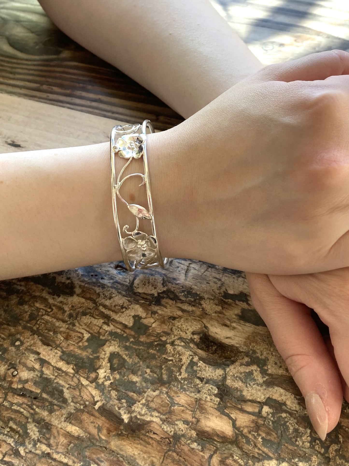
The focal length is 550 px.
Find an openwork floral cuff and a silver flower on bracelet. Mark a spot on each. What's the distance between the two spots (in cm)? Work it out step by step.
Openwork floral cuff: at (135, 238), depth ≈ 21.3 cm
Silver flower on bracelet: at (140, 247), depth ≈ 21.4 cm
Offset across the image ≈ 0.4 cm
Depth offset = 21.4 - 21.3 = 0.1 cm
Straight-line distance = sqrt(offset across the image^2 + depth offset^2) = sqrt(0.4^2 + 0.1^2) = 0.4 cm
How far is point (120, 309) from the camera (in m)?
0.220
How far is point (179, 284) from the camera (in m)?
0.227
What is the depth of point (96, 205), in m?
0.212
